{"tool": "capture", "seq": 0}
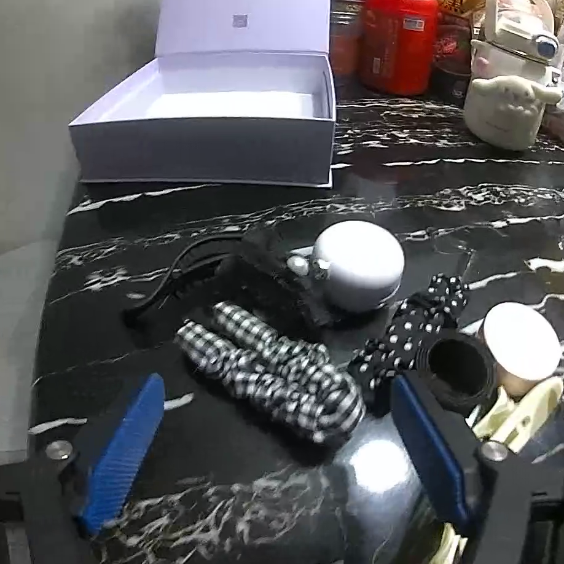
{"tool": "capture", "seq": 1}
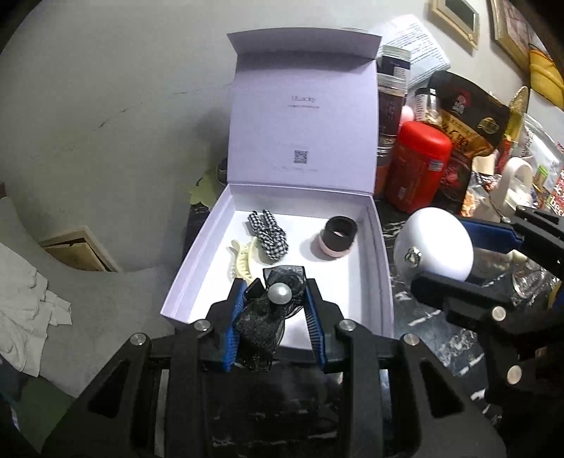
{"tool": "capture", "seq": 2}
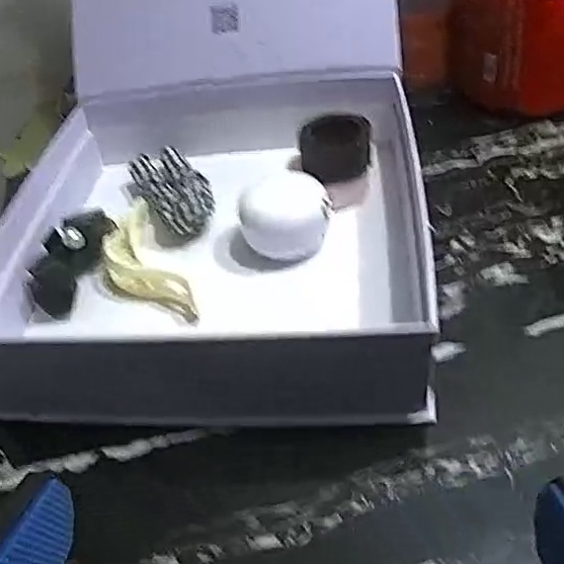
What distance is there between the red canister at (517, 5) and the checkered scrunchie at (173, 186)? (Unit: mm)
~261 millimeters
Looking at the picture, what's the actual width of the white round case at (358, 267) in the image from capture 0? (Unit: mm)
~49 millimeters
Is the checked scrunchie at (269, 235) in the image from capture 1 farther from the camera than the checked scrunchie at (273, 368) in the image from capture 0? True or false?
true
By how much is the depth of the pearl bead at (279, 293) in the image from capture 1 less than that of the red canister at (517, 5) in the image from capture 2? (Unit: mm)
276 millimeters
